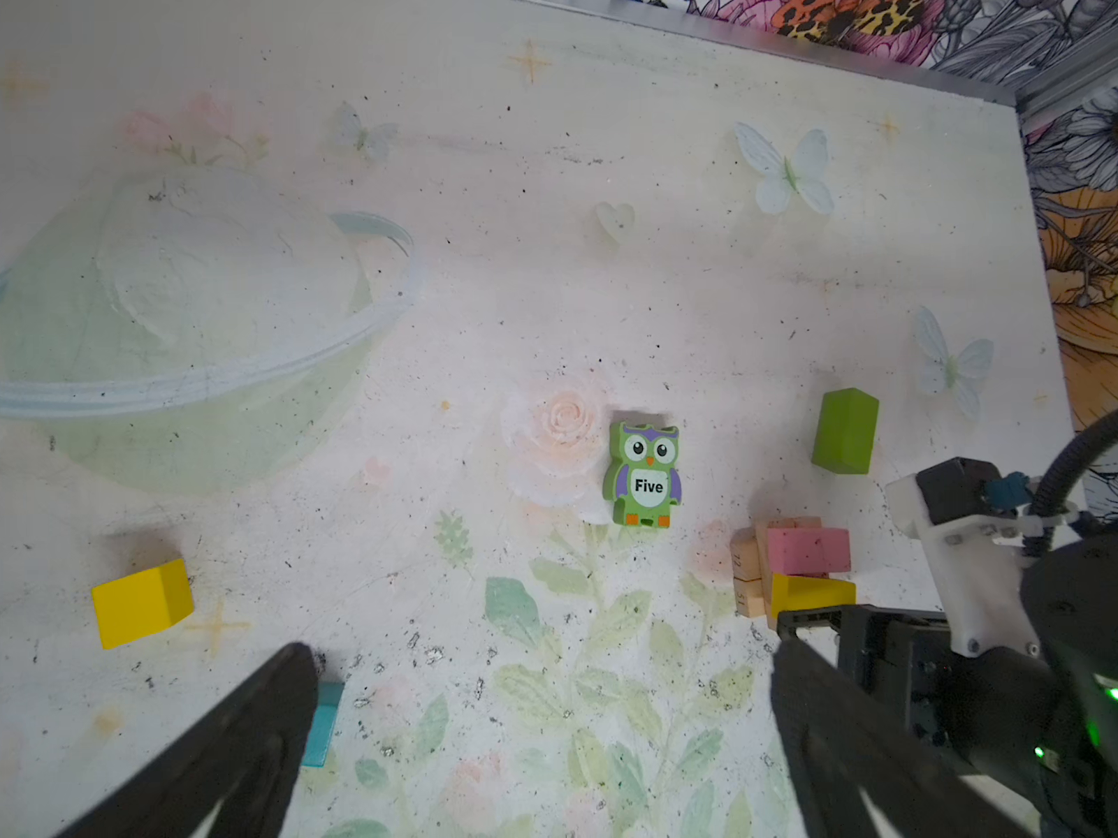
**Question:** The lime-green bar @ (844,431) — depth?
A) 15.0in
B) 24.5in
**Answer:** A) 15.0in

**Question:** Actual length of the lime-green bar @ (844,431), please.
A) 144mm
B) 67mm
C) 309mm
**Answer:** B) 67mm

